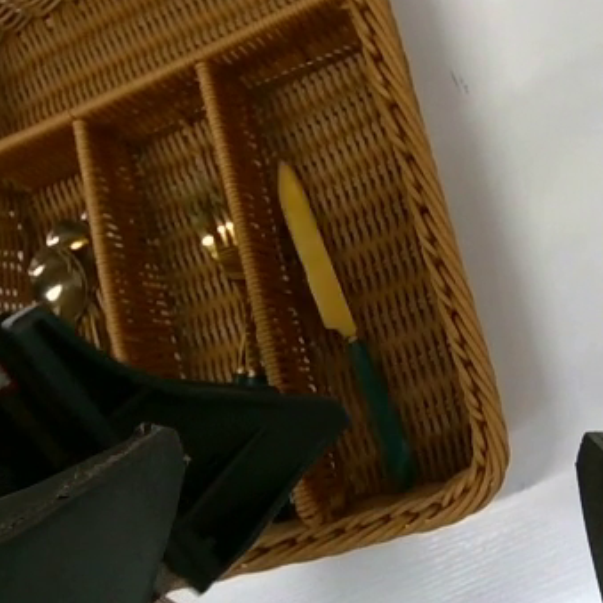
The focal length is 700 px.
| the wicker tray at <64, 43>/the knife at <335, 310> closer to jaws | The knife |
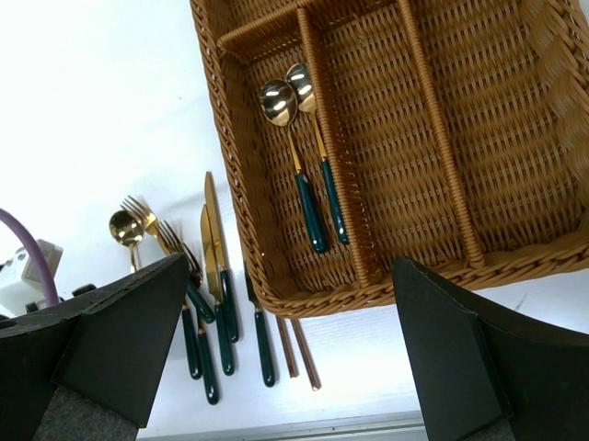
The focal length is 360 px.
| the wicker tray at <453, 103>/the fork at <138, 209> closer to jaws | The wicker tray |
